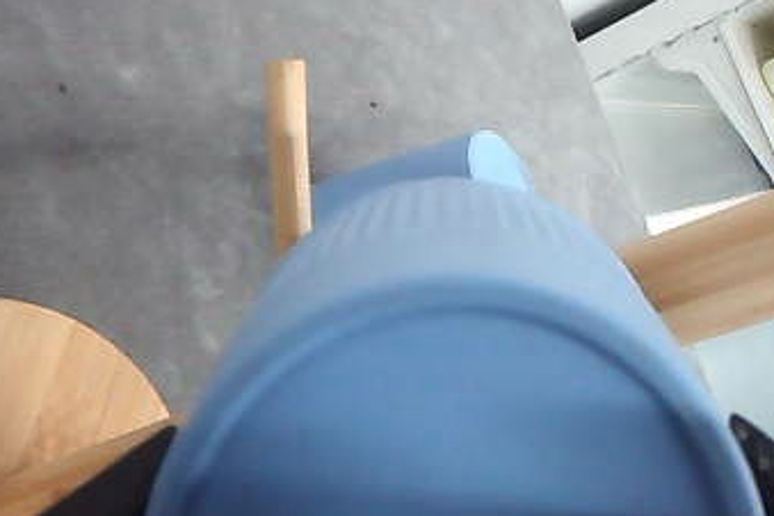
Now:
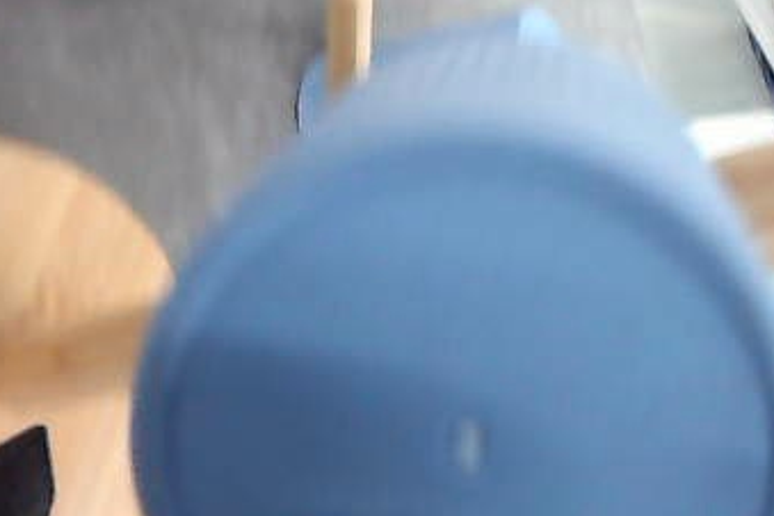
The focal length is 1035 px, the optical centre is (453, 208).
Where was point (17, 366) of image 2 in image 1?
[20, 506]
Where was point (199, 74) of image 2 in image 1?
[182, 216]
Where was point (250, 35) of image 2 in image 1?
[228, 175]
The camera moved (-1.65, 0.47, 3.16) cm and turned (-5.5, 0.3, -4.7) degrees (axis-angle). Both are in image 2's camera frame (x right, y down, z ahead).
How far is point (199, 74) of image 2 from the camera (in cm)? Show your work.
Match in image 1: (182, 216)
Lens distortion: small
Without the rotation = (182, 216) rotated by (5.5, -0.3, 4.7) degrees = (179, 94)
Disparity in x = 179 - 199 = -20 px
Pixels from centre = 179 - 453 = -274 px
Depth = (focal length × move right - pixels from centre × move ahead) / disparity = (1035 × (-1.65) - (-274) × 3.16) / (-20) = (-1707.75 - (-865.84)) / (-20) = -841.91 / (-20) = 42.1 cm
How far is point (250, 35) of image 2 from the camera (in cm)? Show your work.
Match in image 1: (228, 175)
Lens distortion: small
Without the rotation = (228, 175) rotated by (5.5, -0.3, 4.7) degrees = (228, 56)
Disparity in x = 228 - 250 = -22 px
Pixels from centre = 228 - 453 = -225 px
Depth = (focal length × move right - pixels from centre × move ahead) / disparity = (1035 × (-1.65) - (-225) × 3.16) / (-22) = (-1707.75 - (-711)) / (-22) = -996.75 / (-22) = 45.3 cm
